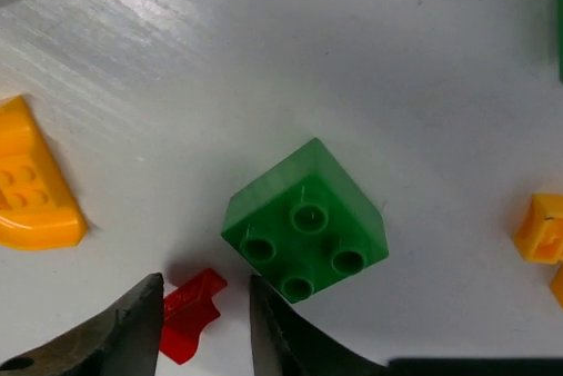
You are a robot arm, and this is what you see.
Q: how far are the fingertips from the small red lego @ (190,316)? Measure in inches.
0.5 inches.
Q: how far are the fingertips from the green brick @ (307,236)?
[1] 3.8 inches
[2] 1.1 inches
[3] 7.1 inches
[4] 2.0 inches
4
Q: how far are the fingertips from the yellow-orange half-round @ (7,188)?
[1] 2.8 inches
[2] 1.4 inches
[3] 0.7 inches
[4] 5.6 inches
1
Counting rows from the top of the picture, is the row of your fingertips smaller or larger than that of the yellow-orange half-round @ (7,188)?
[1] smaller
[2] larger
2
